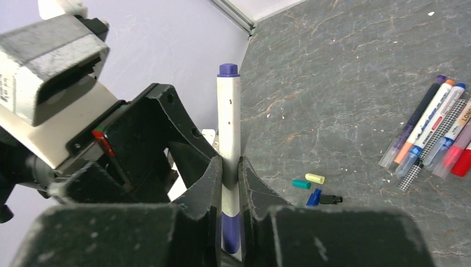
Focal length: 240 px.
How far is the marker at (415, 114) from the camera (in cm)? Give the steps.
Actual size ≈ 14.0 cm
Endpoints: (383, 166), (441, 75)
Size in the image = √((441 - 383)² + (166 - 75)²) = 108 px
Depth = focal length · actual size / size in the image = 240 · 14.0 / 108 = 31.1 cm
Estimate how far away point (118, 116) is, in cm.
14.9
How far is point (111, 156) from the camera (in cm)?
15.1
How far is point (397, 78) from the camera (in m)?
0.362
